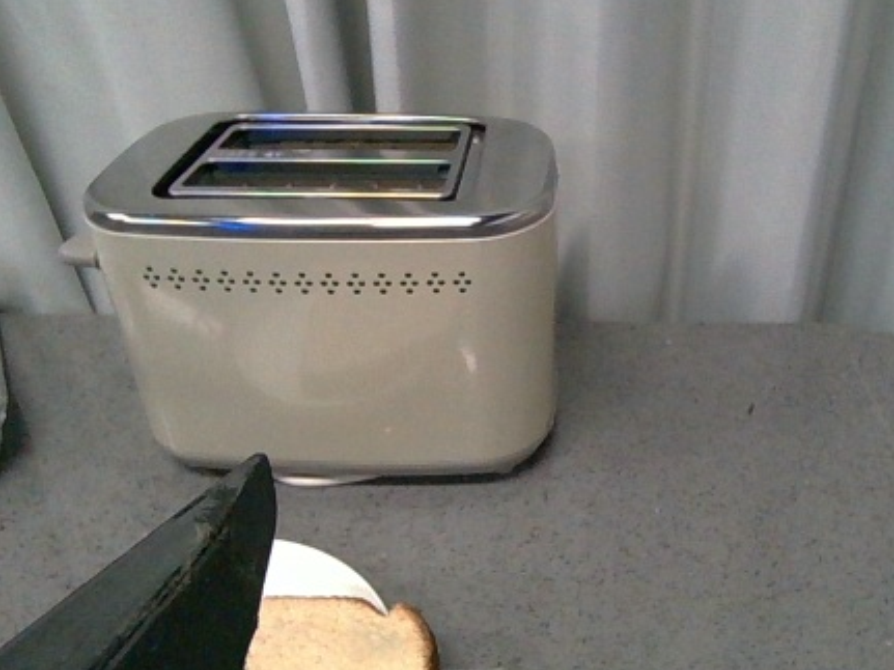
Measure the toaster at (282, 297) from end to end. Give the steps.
Physical size ≈ 23.4 cm
Endpoints: (113, 297), (554, 297)
Size in pixels = 554 - 113 = 441 px
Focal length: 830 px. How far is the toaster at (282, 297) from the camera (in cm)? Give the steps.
Distance = focal length * physical size / size in pixels = 830 * 23.4 / 441 = 44.0 cm
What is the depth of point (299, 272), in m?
0.411
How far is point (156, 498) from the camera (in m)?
0.490
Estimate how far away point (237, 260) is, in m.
0.409
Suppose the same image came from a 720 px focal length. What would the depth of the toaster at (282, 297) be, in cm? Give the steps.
Distance = focal length * physical size / size in pixels = 720 * 23.4 / 441 = 38.2 cm
